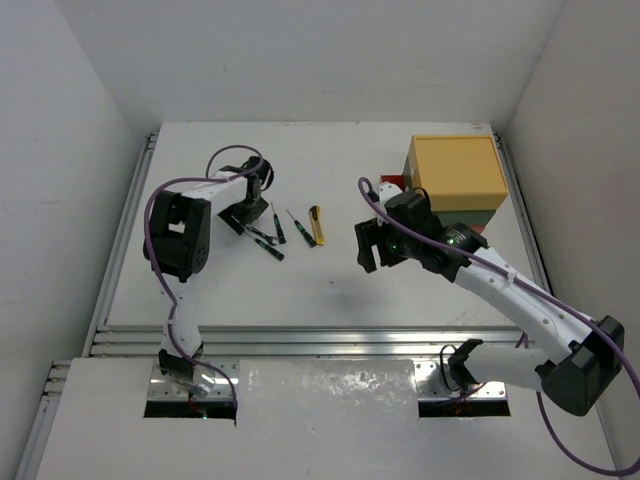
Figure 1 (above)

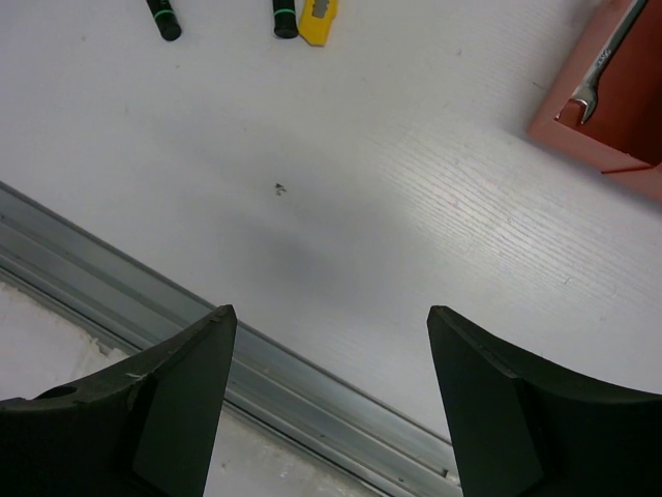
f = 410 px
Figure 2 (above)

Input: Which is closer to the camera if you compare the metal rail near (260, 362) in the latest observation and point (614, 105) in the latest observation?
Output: point (614, 105) in the latest observation
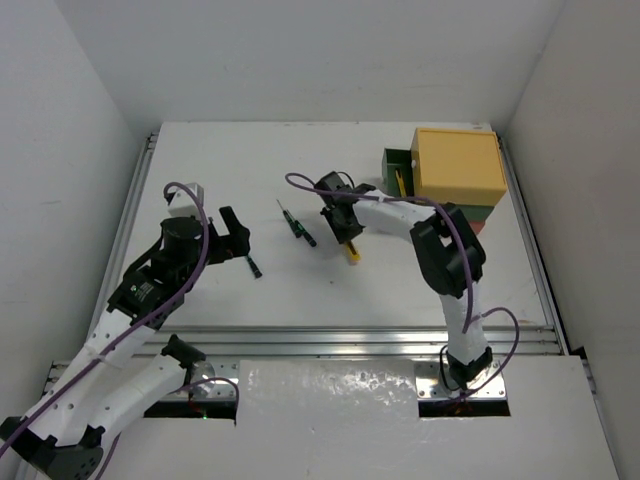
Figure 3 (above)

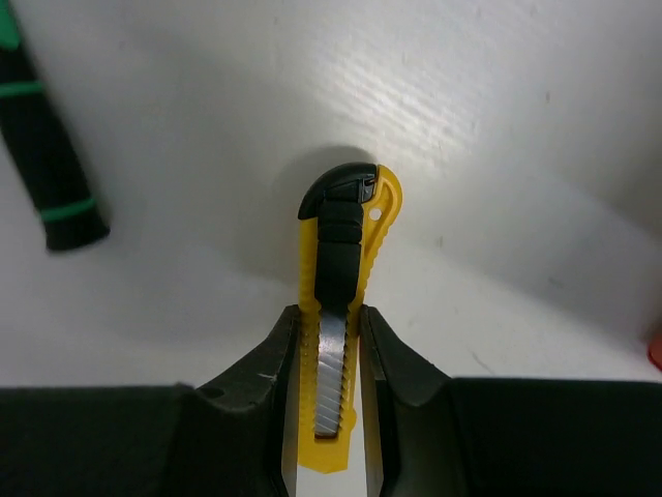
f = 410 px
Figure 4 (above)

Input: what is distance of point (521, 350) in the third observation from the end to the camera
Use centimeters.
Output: 10
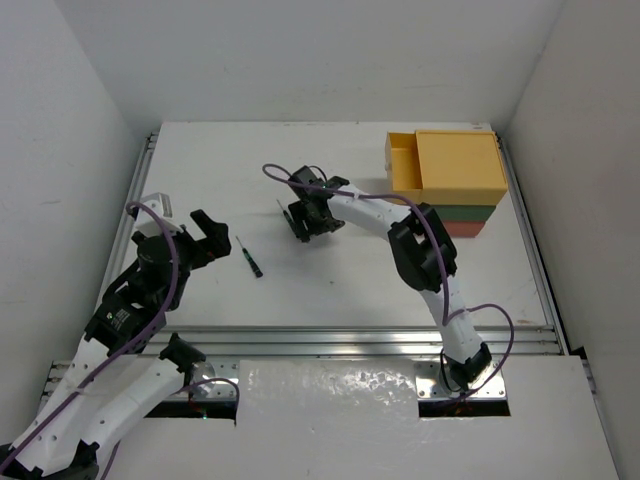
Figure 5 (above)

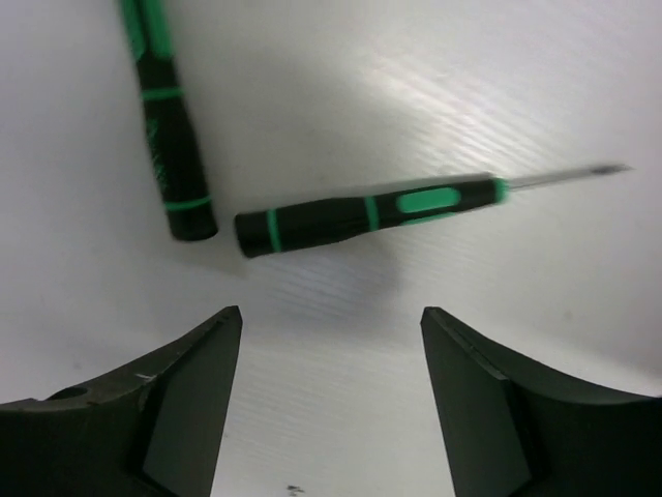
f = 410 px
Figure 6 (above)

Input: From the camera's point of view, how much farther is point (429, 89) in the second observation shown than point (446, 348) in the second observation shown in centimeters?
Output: 18
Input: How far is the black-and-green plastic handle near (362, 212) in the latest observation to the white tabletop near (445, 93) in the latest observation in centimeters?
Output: 5
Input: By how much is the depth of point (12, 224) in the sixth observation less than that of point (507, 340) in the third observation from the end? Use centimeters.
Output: 4
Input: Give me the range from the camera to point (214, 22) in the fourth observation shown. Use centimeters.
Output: 12
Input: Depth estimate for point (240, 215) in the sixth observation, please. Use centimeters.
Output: 15
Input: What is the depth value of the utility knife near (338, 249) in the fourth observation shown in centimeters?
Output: 13
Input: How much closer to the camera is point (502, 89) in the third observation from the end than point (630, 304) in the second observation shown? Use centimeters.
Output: 16
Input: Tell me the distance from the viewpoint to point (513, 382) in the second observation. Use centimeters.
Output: 8
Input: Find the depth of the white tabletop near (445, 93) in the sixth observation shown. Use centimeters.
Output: 14
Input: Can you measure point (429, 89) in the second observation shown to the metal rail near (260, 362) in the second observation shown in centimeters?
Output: 26
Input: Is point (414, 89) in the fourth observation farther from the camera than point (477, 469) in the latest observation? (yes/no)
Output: yes
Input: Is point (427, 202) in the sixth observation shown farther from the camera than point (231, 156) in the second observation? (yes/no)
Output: no
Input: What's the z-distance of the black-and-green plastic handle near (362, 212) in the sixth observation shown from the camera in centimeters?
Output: 14
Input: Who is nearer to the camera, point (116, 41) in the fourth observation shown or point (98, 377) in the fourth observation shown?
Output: point (116, 41) in the fourth observation shown
